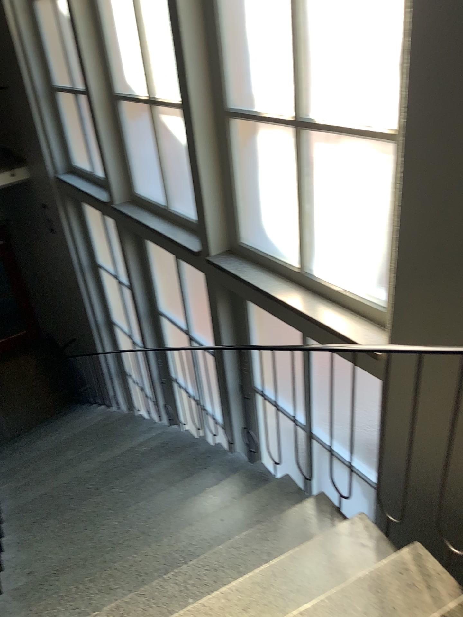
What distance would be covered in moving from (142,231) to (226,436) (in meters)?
1.90

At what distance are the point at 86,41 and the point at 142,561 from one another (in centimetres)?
380

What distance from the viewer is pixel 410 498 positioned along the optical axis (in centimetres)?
243

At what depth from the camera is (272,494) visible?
284cm

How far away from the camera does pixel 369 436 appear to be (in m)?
3.17

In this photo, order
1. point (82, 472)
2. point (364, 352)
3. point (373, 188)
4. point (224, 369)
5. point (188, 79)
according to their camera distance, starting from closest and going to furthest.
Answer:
point (373, 188) < point (364, 352) < point (188, 79) < point (224, 369) < point (82, 472)

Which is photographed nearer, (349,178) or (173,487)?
(349,178)

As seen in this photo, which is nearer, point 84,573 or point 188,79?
point 84,573

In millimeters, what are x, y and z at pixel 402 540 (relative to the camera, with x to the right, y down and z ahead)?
(801, 1097, 2416)

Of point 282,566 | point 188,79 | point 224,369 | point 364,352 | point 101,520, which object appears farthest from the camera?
point 224,369

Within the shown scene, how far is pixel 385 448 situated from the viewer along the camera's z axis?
248 cm

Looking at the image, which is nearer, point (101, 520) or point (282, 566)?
point (282, 566)

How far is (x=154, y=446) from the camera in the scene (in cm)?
455

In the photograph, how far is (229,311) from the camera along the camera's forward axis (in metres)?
3.75

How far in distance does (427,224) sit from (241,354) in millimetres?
2131

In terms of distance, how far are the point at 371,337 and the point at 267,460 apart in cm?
117

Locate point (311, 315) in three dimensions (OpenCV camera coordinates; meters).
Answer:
(0.42, 0.05, 2.71)

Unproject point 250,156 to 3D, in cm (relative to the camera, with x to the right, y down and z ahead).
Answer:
(11, -88, 303)

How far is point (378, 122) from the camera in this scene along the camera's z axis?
2.14 metres

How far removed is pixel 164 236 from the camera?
4.01 m

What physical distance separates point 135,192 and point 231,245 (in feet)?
4.91

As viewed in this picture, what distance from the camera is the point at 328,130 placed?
7.81 ft

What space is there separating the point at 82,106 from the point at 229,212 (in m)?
2.00
